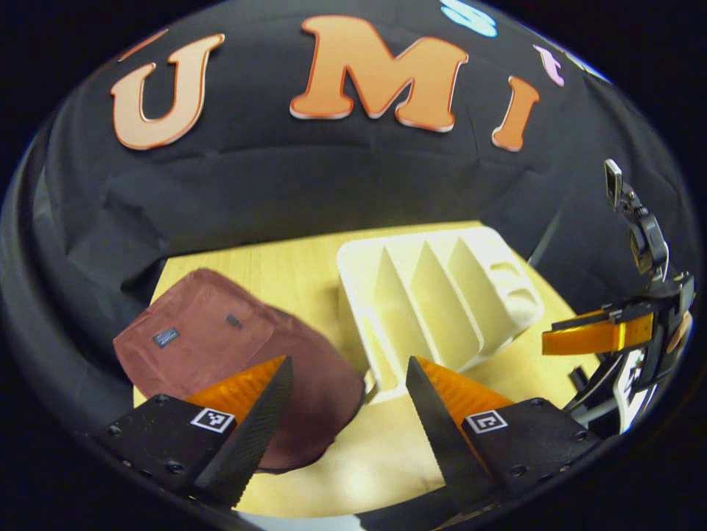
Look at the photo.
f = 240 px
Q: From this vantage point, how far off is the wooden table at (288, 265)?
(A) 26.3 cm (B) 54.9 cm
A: B
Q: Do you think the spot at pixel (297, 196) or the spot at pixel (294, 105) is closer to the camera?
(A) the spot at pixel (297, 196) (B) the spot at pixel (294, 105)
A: B
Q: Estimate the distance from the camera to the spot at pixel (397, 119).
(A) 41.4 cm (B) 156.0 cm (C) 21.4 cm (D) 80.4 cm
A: A
